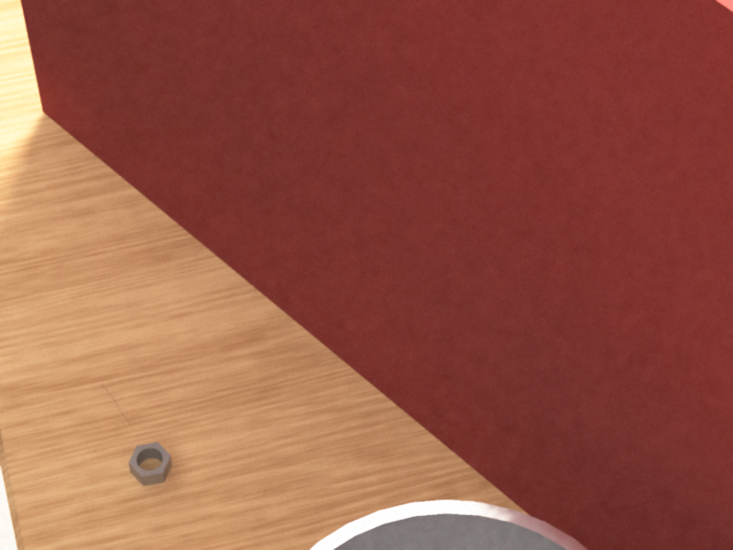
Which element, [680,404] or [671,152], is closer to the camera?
[671,152]

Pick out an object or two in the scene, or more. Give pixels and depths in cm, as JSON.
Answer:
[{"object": "nut", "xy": [147, 454], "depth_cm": 62.0}]

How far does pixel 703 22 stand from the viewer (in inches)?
16.69

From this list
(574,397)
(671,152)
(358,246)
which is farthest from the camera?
(358,246)

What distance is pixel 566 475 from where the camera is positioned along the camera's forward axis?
1.899ft

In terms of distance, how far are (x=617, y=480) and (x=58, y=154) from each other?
8.24 inches

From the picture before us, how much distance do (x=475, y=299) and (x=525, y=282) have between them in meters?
0.026

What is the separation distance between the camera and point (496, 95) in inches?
19.43

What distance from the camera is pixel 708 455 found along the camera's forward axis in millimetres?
519

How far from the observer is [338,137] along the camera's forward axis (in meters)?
0.559

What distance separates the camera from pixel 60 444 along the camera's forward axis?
625mm

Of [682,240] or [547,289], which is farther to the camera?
[547,289]

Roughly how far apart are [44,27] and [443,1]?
0.196 meters

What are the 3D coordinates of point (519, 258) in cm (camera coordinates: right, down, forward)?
(3.4, -0.4, 52.9)

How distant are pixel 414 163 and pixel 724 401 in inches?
3.60

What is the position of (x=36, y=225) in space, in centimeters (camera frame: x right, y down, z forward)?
(-9.3, -1.4, 66.7)

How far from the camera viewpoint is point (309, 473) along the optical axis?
61.8cm

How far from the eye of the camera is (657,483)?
0.546 metres
